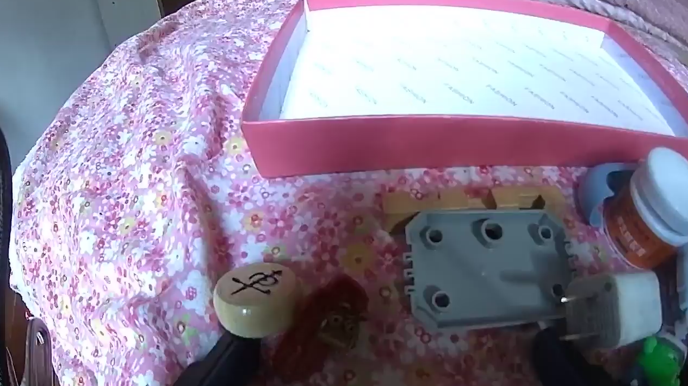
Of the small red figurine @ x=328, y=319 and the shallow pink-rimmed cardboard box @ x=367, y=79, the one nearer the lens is the small red figurine.
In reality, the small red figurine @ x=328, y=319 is 2 centimeters wide.
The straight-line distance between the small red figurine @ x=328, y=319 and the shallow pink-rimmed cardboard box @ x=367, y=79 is 14 centimeters.
